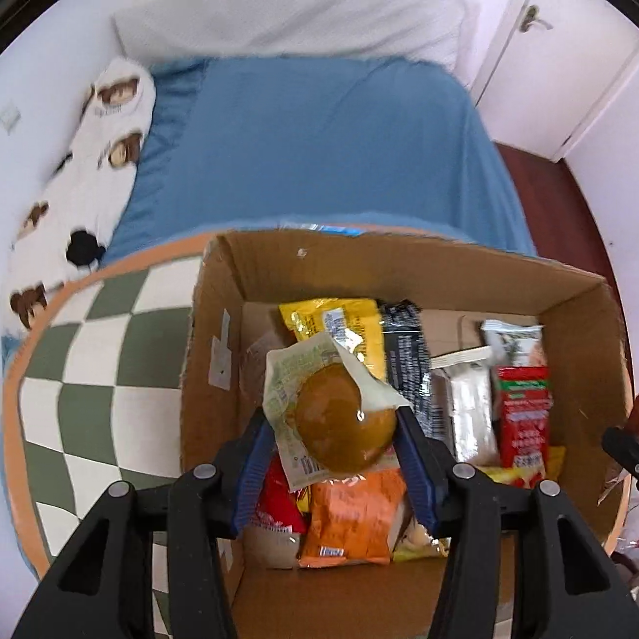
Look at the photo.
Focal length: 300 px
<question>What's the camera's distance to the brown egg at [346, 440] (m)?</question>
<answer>0.096 m</answer>
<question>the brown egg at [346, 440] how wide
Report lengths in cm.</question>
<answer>3.7 cm</answer>
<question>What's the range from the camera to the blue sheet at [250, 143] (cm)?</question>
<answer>71.4 cm</answer>
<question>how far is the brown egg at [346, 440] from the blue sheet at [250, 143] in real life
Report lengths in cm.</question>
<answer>86.9 cm</answer>
